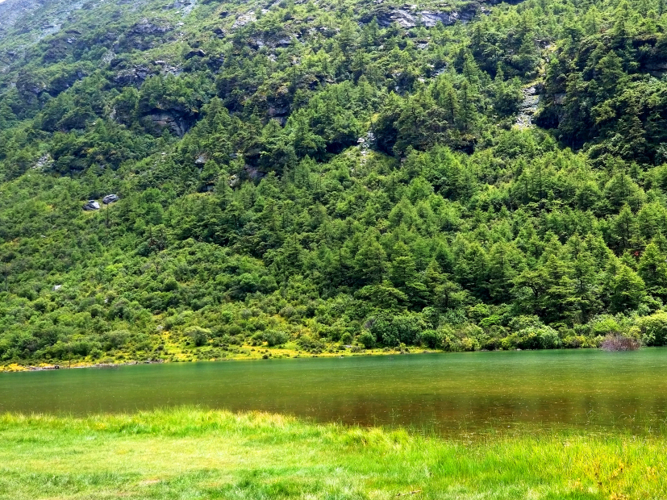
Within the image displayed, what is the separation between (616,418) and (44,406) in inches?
1468

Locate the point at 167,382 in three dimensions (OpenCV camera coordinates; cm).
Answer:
(-1656, 1334, 5553)

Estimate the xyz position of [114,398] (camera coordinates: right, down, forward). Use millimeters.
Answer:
(-16727, 11475, 42746)

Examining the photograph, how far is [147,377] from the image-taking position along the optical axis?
63.5m

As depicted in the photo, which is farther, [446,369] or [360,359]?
[360,359]

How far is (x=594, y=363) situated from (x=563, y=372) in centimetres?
921

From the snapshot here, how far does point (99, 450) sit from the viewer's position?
19.4m

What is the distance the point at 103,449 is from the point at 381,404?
55.0ft

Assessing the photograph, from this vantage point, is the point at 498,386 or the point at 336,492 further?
the point at 498,386

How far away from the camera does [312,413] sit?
30.2 meters

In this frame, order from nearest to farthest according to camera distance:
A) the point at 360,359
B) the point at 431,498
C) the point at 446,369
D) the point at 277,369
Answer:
the point at 431,498, the point at 446,369, the point at 277,369, the point at 360,359

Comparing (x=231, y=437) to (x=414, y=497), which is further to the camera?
(x=231, y=437)

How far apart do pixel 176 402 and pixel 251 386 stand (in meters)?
9.77

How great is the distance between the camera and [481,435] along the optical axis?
21.1 m

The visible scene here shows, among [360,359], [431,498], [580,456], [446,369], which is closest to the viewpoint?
[431,498]

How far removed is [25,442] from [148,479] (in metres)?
10.3

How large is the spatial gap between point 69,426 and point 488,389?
80.4 ft

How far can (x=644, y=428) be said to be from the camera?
66.7 ft

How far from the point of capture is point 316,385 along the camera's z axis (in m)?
45.0

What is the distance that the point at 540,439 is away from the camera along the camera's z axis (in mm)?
19000

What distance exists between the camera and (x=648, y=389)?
30900 mm

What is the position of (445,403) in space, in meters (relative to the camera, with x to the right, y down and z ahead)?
(6.31, 8.66, 30.52)

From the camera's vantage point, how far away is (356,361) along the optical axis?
73540 millimetres
